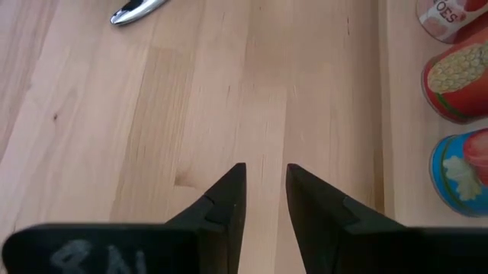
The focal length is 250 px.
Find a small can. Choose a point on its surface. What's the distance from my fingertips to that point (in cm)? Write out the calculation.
Where the fingertips would meet: at (267, 179), depth ≈ 10.9 cm
Small can: at (460, 154), depth ≈ 17.8 cm
Ahead = object depth − fingertip depth = 17.8 − 10.9 = 6.9 cm
Right of the fingertips ≈ 14.7 cm
Down from the fingertips ≈ -0.5 cm
Total distance = √(ahead² + right² + down²) = √(6.9² + 14.7² + (-0.5)²) = 16.2 cm
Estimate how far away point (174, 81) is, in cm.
23.9
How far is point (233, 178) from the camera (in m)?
0.09
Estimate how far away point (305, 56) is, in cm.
26.6
